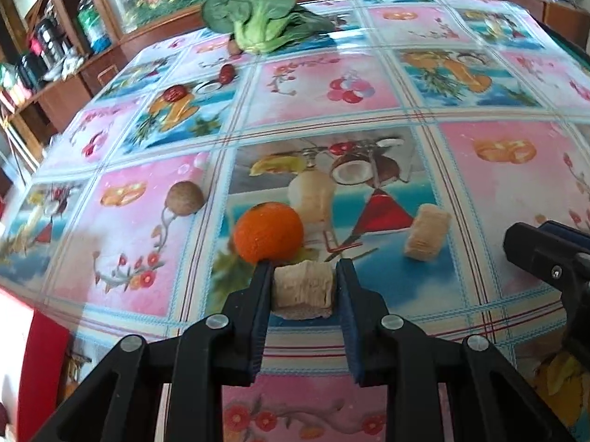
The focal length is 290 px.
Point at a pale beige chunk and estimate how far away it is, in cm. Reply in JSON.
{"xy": [304, 288], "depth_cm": 10.3}
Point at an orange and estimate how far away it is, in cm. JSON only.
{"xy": [270, 231], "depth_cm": 12.7}
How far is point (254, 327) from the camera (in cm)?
7.7
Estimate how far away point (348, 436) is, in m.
0.08
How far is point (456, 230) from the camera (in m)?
0.13
